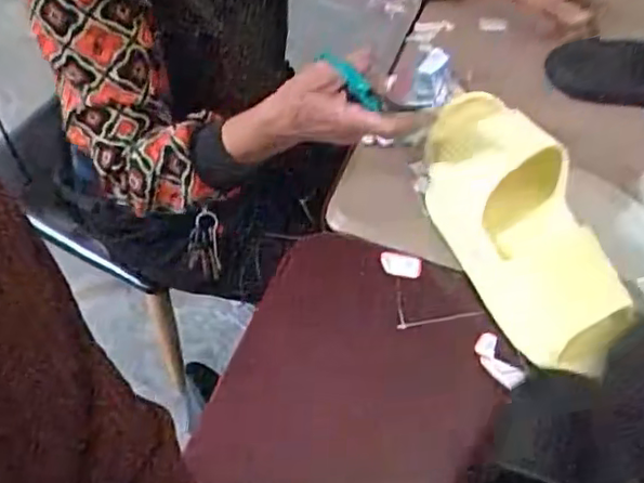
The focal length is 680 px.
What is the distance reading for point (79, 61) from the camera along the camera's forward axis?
26.48 inches

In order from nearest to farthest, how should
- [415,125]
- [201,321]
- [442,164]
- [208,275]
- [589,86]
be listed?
[415,125]
[442,164]
[589,86]
[208,275]
[201,321]

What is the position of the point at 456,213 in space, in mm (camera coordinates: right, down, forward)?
(127, -26, 646)

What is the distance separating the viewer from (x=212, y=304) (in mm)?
1428

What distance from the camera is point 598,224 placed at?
2.161ft

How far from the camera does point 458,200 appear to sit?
640 millimetres

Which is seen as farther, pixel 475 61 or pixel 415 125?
pixel 475 61

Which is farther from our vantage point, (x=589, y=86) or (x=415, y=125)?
(x=589, y=86)

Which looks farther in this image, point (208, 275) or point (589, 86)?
point (208, 275)

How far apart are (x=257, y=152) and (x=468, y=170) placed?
19.8cm

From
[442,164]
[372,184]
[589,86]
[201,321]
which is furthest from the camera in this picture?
[201,321]

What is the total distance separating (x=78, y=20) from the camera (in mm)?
636

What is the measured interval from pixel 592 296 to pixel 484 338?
126mm

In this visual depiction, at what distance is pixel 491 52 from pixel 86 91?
48.9 centimetres

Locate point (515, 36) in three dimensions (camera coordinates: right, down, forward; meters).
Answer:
(0.239, -0.253, 0.849)

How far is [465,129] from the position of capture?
2.130 feet

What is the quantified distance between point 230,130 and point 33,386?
379mm

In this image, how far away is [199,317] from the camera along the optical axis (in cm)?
141.9

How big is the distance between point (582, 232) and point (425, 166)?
159 millimetres

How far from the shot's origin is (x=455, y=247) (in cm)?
66.2

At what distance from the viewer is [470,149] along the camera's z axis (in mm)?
630

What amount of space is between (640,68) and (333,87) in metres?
0.42

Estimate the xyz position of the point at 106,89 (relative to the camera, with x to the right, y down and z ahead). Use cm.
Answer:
(-21.3, -15.1, 67.7)
